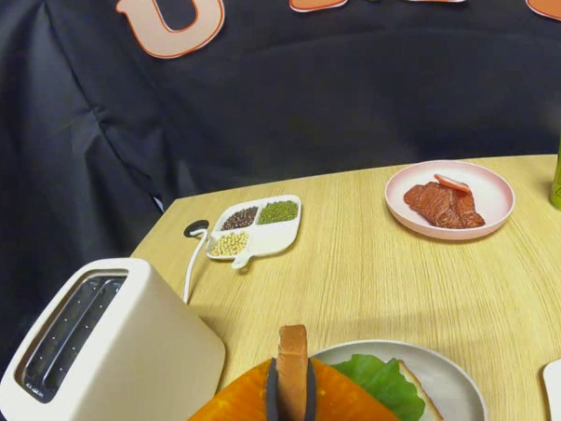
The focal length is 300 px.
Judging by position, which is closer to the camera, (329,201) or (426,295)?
(426,295)

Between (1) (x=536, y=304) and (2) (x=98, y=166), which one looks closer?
(1) (x=536, y=304)

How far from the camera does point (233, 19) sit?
555 millimetres

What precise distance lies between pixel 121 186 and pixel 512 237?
3.248ft

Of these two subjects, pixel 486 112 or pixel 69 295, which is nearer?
pixel 69 295

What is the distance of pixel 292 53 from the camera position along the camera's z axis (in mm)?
590

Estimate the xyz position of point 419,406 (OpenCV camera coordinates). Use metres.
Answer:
(0.105, 0.167, 0.166)

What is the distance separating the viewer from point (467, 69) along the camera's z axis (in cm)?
48.2

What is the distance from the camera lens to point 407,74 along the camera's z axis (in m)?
0.54

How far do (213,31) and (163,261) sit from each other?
59.6cm

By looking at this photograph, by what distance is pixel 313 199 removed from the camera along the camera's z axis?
57.6 cm

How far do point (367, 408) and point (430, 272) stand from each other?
11.48 inches

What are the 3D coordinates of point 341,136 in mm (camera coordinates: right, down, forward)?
(143, -203, 694)

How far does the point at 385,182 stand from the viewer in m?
0.56

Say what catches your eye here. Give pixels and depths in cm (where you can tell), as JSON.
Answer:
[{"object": "pink plate", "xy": [497, 204], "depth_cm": 39.0}, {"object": "leafy greens", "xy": [382, 386], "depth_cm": 19.5}, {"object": "white toaster", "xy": [108, 358], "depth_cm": 14.6}, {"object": "wooden table", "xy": [527, 292], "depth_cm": 24.8}, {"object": "white cable", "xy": [192, 264]}, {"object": "white plate", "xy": [466, 400], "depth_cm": 16.6}]

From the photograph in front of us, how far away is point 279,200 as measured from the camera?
0.57m

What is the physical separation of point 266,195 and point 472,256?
16.98 inches

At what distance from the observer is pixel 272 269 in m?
0.43
